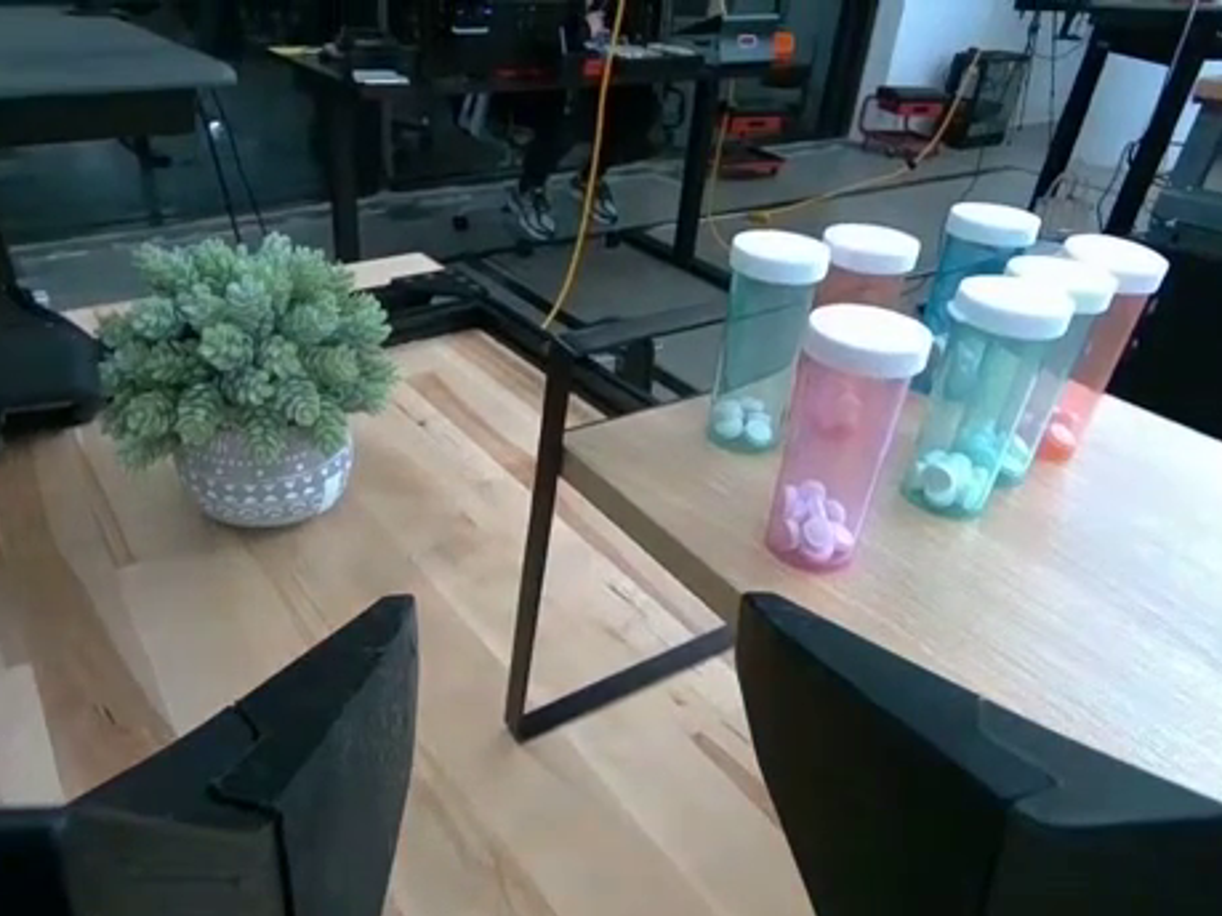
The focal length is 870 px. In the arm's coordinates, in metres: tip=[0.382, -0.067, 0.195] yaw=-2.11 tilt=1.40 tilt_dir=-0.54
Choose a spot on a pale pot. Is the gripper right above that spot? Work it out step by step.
Pale pot: at (267, 485)
Where the gripper would land: below the picture
Offset right in the picture ≈ -0.130 m
Offset up in the picture ≈ 0.285 m
Picture right, in the arm's axes = (cos(yaw), sin(yaw)) = (cos(-2.11), sin(-2.11)) = (-0.513, -0.858)
Picture up, in the arm's axes = (-sin(yaw), cos(yaw)) = (0.858, -0.513)
Move = offset right * picture right + offset up * picture up = -0.130 * (-0.513, -0.858) + 0.285 * (0.858, -0.513) = (0.311, -0.035) m
Goal = tip + move = (0.382, -0.067) + (0.311, -0.035) = (0.693, -0.102) m
Length of the move = sqrt(0.311^2 + (-0.035)^2) = 0.313 m
Lined up (within 0.02 m)? 0.313 >= 0.02, so no
